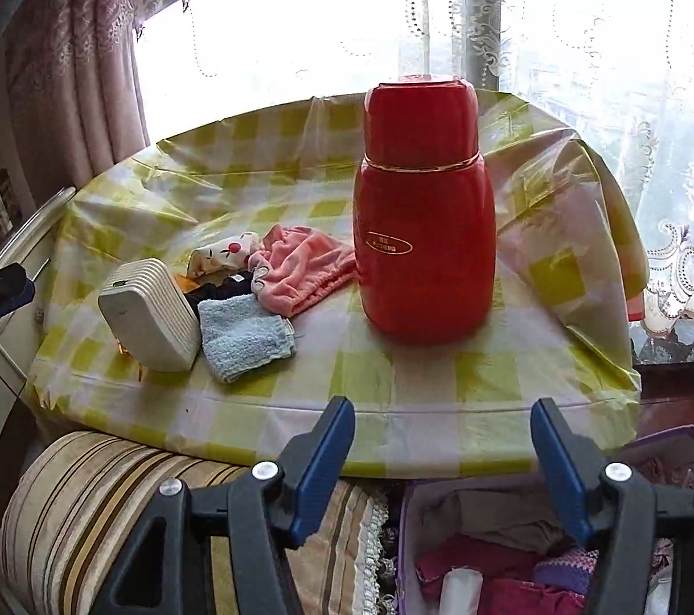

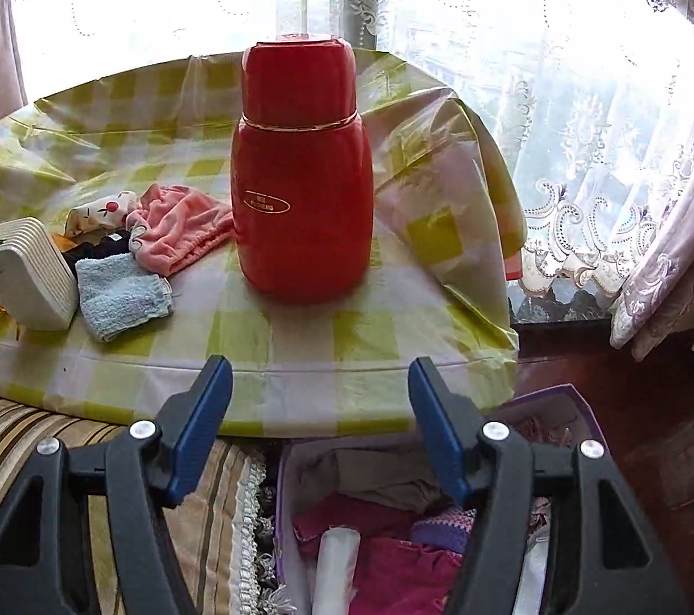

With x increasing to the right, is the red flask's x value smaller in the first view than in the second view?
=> No
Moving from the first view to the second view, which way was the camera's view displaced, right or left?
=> Right
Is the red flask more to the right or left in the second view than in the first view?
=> Left
